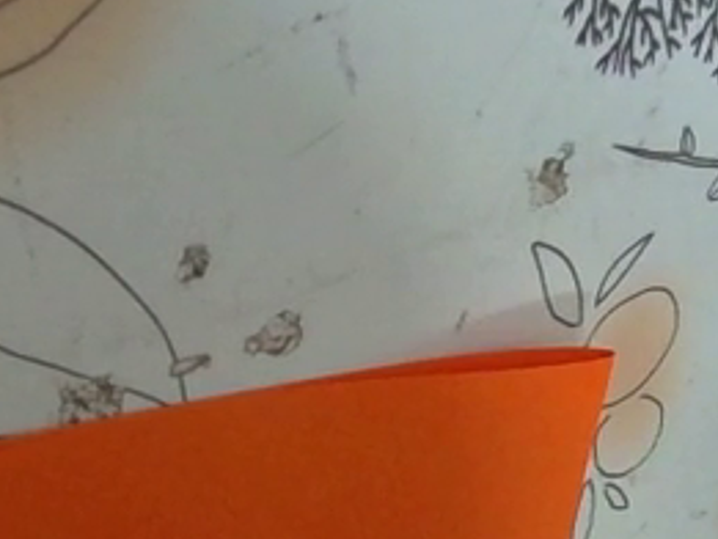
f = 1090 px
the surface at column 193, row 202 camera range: 2.7 in.
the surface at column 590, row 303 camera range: 3.7 in.
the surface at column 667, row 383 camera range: 4.2 in.
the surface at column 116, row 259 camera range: 2.6 in.
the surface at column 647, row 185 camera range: 3.7 in.
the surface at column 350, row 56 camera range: 2.8 in.
